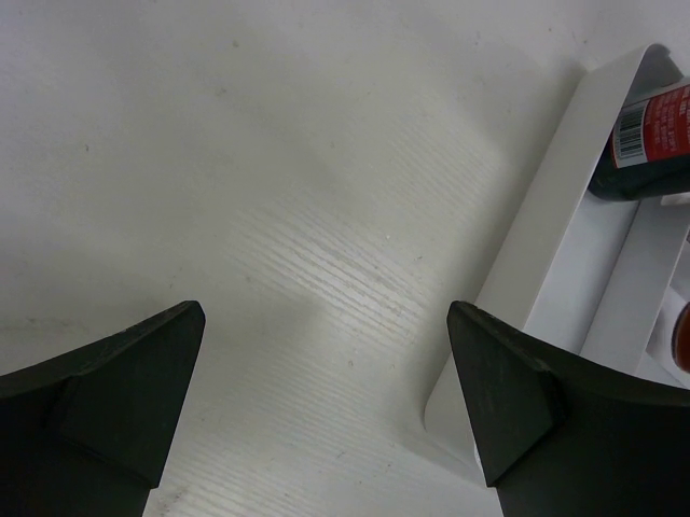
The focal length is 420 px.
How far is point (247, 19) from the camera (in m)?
0.198
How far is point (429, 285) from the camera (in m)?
0.233
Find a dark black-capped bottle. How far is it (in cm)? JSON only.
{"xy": [645, 156], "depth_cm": 23.6}
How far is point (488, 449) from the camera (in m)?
0.111
